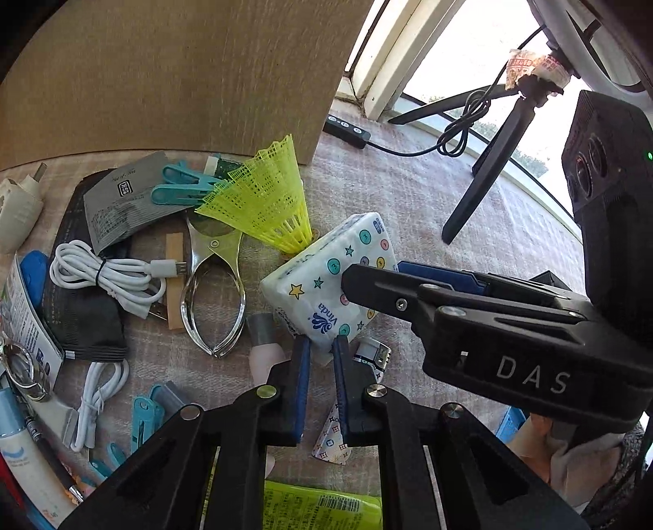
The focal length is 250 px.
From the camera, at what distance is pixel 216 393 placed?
119 mm

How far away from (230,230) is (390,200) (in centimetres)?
13.7

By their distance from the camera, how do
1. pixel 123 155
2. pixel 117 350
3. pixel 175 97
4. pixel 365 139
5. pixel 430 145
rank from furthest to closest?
1. pixel 430 145
2. pixel 365 139
3. pixel 123 155
4. pixel 175 97
5. pixel 117 350

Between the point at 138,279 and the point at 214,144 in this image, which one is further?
the point at 214,144

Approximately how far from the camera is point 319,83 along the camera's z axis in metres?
0.130

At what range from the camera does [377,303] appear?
10.5 centimetres

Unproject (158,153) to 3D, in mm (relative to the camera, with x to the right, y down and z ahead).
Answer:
(-123, -91, 141)

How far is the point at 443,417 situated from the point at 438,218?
0.201 m

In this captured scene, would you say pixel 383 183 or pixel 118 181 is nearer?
pixel 118 181

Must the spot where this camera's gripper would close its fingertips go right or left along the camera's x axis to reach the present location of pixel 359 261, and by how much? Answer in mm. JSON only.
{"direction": "right", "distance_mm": 19}

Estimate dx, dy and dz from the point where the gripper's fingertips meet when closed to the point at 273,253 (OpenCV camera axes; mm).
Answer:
(-31, -49, 26)

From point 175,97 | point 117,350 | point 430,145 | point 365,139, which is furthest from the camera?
point 430,145

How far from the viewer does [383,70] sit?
0.635 ft

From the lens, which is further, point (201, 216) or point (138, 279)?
point (201, 216)

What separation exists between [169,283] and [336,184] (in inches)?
5.68

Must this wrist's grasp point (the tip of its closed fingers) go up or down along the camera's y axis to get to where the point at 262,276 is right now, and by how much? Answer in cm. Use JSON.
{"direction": "up", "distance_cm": 3.5}

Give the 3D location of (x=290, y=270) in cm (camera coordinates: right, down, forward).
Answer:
(-1.4, -0.2, 11.0)

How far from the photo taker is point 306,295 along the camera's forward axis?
4.30 inches

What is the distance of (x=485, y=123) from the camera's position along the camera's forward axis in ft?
0.910

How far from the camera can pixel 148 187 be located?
0.400ft

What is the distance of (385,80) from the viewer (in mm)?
199

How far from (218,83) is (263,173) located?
0.307ft

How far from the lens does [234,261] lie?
130mm

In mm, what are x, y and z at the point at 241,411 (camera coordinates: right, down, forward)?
(-25, 41, 65)

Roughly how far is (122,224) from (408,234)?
0.208 m

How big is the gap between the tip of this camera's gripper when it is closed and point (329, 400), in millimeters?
40

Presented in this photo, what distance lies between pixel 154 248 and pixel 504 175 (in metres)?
0.485
